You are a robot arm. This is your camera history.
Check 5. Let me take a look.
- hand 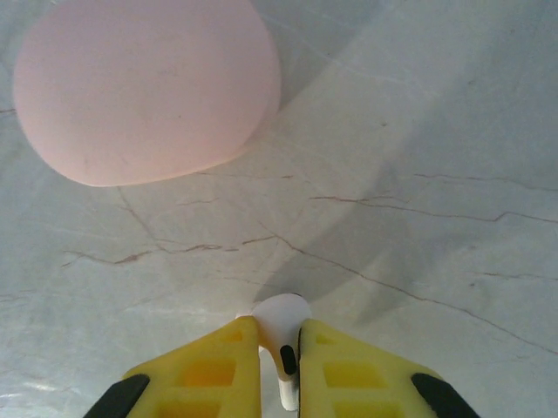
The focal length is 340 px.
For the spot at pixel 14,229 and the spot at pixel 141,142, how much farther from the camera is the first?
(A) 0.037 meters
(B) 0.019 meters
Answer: (A)
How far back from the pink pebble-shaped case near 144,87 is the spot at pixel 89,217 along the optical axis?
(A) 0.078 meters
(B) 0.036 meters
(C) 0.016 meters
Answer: (B)
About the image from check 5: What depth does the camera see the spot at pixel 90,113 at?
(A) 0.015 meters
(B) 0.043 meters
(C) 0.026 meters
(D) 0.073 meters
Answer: (D)
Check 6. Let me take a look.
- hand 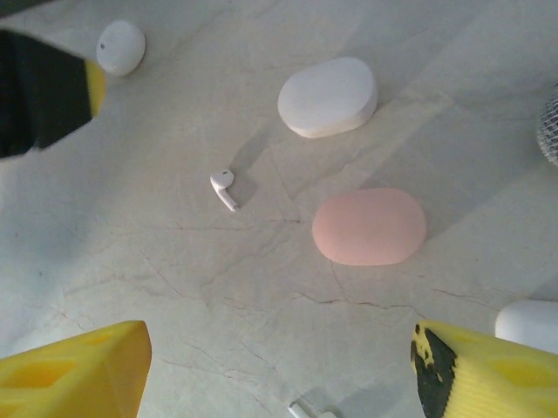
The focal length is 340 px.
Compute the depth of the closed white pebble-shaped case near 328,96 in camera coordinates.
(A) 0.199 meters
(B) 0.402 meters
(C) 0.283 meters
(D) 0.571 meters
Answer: (A)
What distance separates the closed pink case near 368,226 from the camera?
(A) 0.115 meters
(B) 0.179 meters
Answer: (B)
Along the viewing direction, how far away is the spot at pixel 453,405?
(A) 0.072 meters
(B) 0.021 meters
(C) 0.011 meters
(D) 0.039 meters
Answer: (A)
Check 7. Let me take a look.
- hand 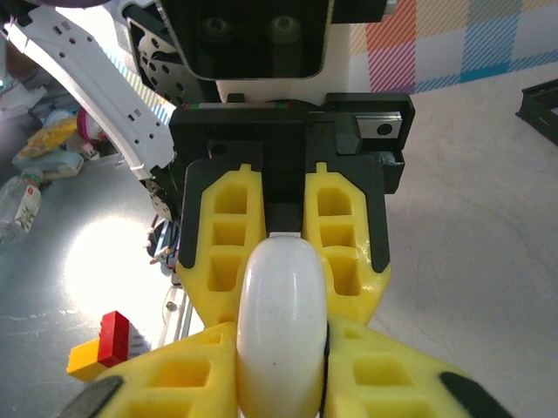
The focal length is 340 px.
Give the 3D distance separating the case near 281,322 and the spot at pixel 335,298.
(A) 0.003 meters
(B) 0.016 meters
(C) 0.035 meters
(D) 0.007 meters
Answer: (C)
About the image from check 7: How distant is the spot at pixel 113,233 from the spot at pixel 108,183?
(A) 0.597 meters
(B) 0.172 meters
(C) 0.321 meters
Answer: (B)
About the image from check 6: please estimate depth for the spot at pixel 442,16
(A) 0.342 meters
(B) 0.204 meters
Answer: (B)
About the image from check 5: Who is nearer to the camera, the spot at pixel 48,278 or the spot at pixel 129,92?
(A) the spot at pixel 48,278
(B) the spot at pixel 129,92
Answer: (B)
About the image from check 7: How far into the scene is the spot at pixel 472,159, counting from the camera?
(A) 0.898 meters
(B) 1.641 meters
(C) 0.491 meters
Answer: (C)
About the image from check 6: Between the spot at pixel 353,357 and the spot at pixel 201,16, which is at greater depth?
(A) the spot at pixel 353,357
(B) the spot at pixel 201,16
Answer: (B)
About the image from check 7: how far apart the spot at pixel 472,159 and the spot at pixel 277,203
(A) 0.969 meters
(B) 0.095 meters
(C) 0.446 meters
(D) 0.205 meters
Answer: (C)
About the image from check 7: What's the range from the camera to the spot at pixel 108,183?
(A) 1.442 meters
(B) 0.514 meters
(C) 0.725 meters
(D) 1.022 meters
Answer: (C)
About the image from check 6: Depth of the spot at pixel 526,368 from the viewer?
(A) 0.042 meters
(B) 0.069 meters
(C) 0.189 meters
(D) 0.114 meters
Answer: (B)
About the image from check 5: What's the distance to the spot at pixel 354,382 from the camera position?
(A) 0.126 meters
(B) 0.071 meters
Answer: (B)
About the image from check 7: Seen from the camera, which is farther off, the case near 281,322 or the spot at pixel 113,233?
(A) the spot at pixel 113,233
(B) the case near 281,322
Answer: (A)
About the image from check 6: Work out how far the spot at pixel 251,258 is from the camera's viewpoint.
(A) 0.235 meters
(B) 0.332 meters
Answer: (A)
